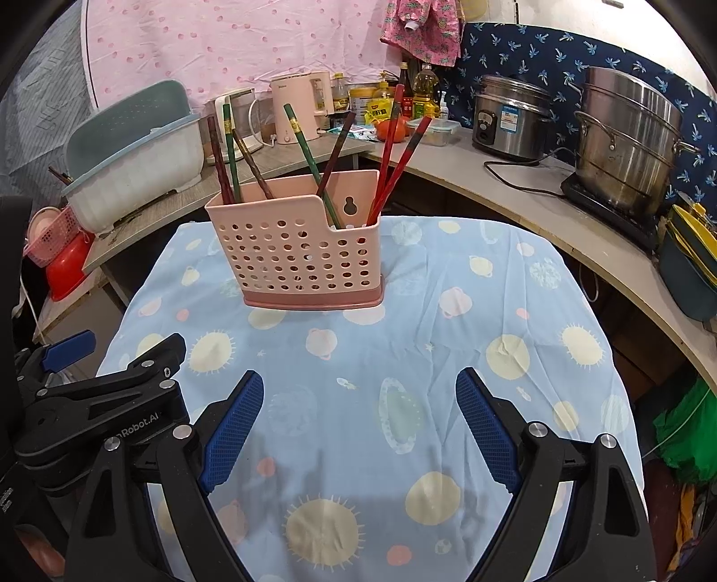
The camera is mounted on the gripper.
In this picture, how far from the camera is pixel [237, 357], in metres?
0.294 metres
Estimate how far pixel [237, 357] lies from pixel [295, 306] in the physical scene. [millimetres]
95 millimetres
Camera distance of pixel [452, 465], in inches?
7.8 inches
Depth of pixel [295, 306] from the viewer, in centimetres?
33.8 centimetres
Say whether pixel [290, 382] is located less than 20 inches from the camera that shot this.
Yes
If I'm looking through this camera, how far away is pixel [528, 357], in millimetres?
257 millimetres
